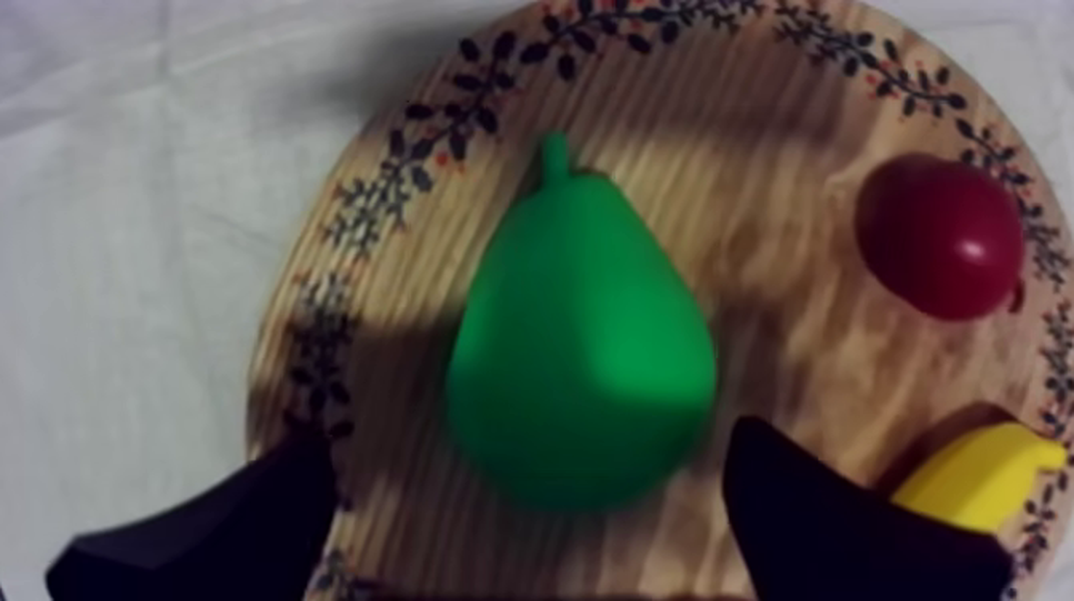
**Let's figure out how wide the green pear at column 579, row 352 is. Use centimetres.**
5.9

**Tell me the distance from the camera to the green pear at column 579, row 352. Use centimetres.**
11.8

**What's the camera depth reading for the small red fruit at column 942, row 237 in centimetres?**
14.1

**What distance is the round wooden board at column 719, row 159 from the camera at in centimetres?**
16.9

